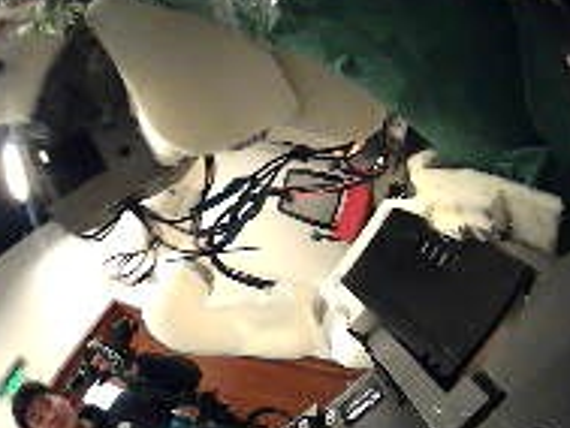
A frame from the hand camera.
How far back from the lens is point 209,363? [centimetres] Roughly 127.2 centimetres.
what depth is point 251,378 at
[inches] Roughly 50.6 inches.
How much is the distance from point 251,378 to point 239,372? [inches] Roughly 3.8 inches.
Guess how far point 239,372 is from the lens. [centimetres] Roughly 128.6 centimetres.
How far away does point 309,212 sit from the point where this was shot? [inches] Roughly 79.7 inches.
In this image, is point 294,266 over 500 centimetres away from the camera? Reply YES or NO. NO.
